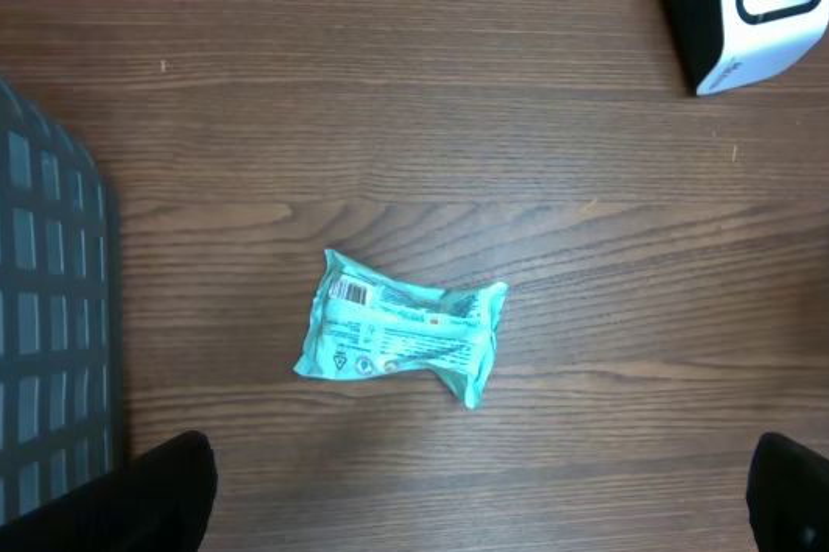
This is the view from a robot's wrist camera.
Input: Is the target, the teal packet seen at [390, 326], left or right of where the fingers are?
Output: left
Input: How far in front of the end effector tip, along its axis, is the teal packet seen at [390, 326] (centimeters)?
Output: 21.0
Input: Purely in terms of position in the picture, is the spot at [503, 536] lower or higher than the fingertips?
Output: lower
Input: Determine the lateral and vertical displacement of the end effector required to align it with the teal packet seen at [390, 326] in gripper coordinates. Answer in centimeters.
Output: left by 5.4, down by 9.7
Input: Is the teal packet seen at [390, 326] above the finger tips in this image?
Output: yes
